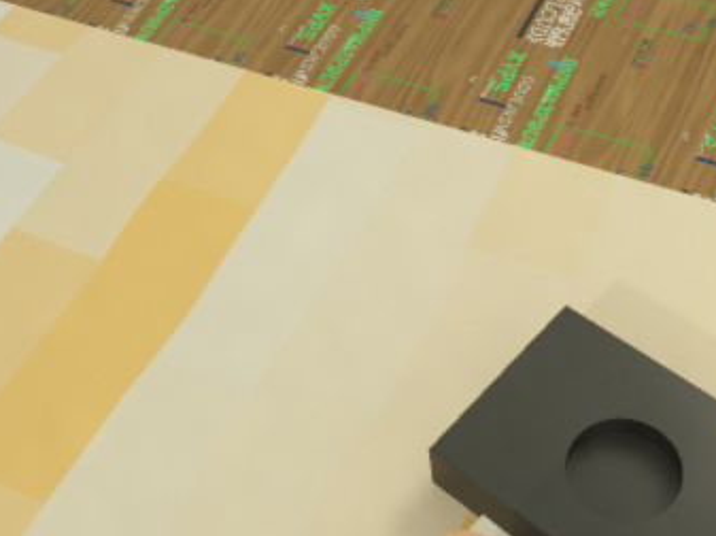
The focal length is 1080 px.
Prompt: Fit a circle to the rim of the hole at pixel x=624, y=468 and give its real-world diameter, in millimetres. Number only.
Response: 32

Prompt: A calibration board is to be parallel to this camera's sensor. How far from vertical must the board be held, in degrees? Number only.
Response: 51

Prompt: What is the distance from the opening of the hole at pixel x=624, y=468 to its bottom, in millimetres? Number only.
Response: 9

